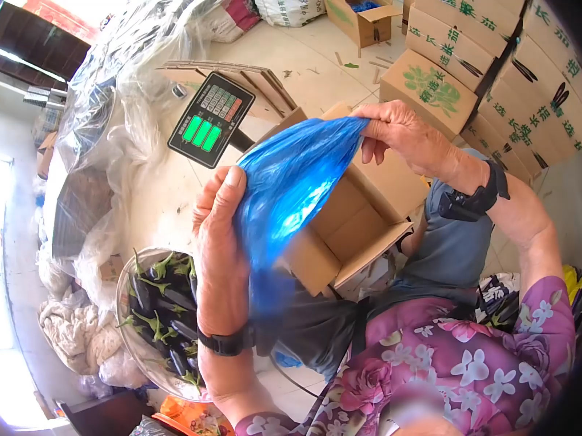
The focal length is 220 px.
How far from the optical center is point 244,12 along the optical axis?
82.1 cm

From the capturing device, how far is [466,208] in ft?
0.77

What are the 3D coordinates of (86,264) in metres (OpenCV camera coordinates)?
(-1.103, 0.282, 0.816)

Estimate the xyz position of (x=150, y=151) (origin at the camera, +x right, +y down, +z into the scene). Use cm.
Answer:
(-72.8, -34.5, 96.3)

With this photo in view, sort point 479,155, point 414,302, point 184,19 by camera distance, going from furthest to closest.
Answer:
point 184,19
point 414,302
point 479,155

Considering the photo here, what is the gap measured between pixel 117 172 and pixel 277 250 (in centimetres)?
118.0

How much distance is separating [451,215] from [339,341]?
30.0 cm

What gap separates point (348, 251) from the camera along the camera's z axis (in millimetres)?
645

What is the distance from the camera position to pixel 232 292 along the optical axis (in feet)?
0.72

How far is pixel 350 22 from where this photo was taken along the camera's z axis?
2.140 feet

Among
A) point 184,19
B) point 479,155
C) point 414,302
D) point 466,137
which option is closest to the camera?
point 479,155

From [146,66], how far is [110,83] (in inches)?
13.33

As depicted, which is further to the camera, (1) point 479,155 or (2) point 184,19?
(2) point 184,19

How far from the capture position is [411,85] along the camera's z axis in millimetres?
522

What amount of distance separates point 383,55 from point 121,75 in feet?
4.62

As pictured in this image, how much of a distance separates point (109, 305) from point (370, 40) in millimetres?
1989

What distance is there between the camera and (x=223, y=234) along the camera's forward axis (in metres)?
0.19

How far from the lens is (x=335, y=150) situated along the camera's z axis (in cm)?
21.3

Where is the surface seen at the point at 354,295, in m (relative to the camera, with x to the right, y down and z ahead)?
(0.210, 0.253, 0.678)

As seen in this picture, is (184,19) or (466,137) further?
(184,19)

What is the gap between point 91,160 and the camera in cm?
92.3

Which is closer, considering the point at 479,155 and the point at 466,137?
the point at 479,155

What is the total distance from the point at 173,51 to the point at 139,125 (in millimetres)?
458
